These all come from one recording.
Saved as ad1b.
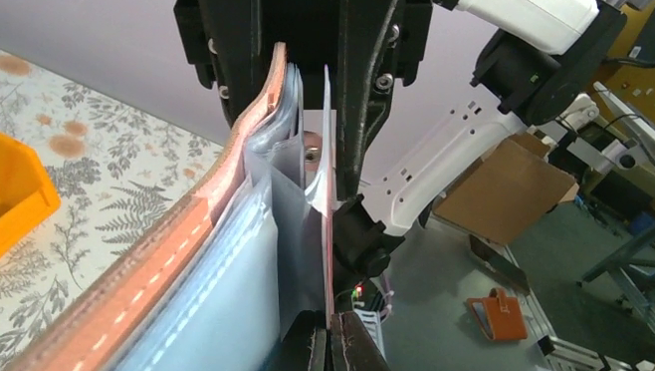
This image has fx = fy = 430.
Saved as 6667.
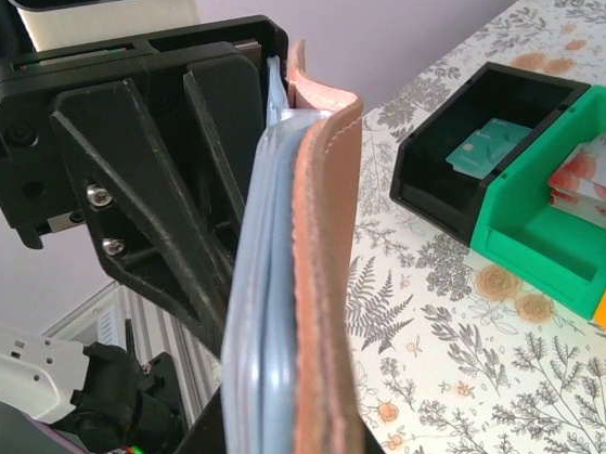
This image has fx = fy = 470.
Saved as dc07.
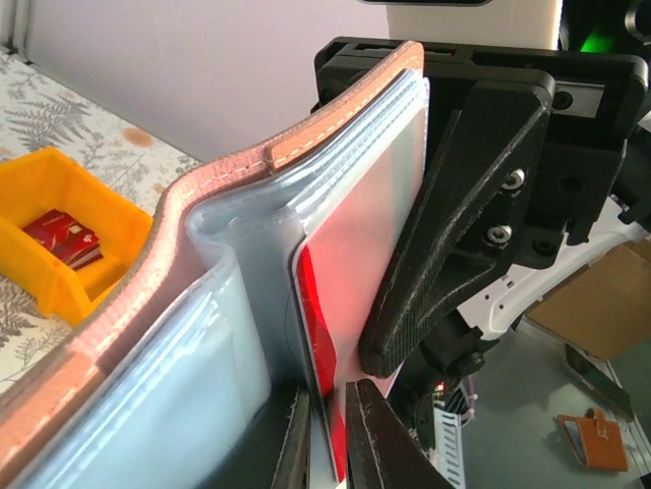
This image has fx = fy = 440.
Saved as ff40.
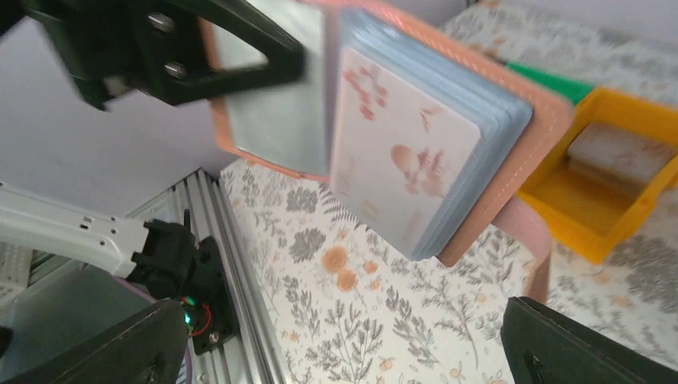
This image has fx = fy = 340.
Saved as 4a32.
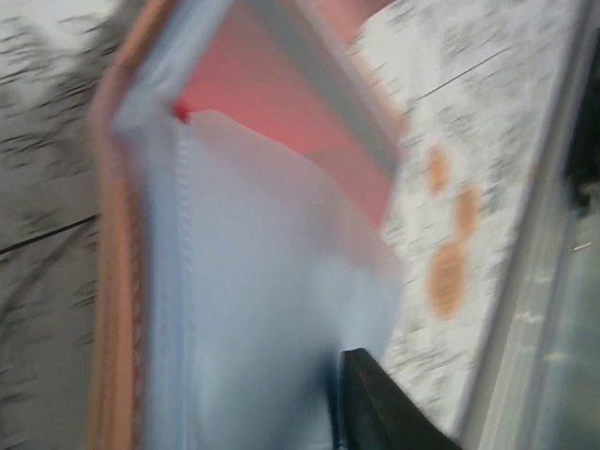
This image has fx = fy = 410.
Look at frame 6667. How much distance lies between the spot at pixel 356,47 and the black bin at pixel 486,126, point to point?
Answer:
That's roughly 24.2 cm.
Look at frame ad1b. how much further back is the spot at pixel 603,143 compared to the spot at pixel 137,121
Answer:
Roughly 19.3 cm farther from the camera.
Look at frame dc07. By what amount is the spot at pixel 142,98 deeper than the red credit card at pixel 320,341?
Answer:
Just about 67.4 cm.
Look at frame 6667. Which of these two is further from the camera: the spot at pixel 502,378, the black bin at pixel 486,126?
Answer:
The black bin at pixel 486,126 is deeper.
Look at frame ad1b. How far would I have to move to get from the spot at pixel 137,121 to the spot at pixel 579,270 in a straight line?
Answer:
Around 357.3 cm.
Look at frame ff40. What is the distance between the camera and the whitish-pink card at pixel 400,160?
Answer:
It's roughly 12.6 cm from the lens.
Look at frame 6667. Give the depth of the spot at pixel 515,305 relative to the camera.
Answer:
Estimated at 43.8 cm.
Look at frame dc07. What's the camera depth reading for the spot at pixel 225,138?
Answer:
That's 77.9 cm.
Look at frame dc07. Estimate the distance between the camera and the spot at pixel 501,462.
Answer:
Around 59.5 cm.
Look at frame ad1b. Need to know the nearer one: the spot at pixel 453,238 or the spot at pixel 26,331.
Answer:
The spot at pixel 26,331 is closest.
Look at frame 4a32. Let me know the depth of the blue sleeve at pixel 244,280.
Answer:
About 8.8 cm from the camera.
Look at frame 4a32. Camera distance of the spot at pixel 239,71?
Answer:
That's 10.8 cm.
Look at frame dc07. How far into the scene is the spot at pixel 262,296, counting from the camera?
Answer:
I'd say 6.9 cm.
